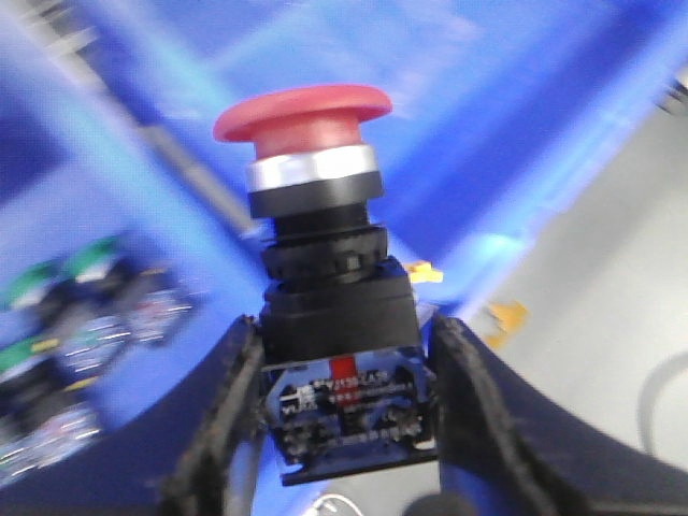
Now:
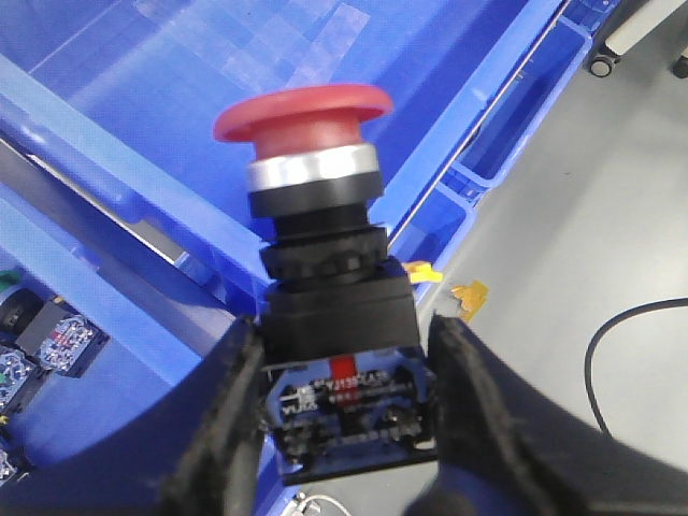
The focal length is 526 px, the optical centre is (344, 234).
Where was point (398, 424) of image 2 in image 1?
moved
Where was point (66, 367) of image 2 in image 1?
[158, 336]
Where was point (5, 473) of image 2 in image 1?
[91, 434]
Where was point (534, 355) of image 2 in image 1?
[569, 387]
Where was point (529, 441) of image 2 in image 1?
on the gripper
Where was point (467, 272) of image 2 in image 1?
[509, 293]
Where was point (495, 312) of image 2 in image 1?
[533, 337]
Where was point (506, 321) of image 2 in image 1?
[544, 349]
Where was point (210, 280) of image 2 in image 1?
hidden
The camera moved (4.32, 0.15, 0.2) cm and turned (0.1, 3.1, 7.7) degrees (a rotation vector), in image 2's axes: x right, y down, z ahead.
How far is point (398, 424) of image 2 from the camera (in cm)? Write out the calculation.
Match in image 1: it moved, so can't triangulate
Depth by eye ≈ 11.3 cm
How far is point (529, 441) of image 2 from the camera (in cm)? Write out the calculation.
Match in image 1: it moves with the camera, so can't triangulate
Depth by eye ≈ 7.2 cm
